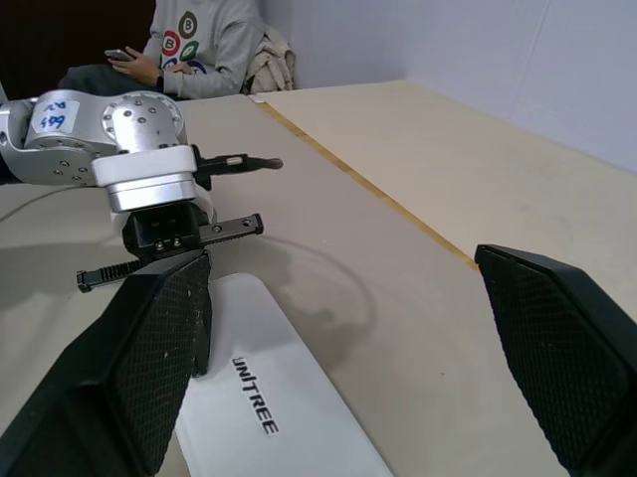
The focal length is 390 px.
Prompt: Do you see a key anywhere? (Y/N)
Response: N

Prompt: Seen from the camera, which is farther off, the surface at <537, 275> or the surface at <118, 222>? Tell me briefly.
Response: Probably the surface at <118, 222>.

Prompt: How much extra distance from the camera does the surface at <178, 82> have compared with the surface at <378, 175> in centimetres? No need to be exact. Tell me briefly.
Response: Close to 67 centimetres.

